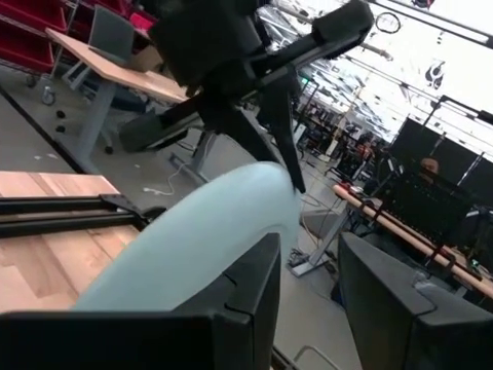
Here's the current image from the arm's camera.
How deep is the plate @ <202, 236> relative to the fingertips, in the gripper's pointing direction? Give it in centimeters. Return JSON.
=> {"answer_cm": 3.4}
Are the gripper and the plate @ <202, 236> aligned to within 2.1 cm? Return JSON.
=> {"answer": false}
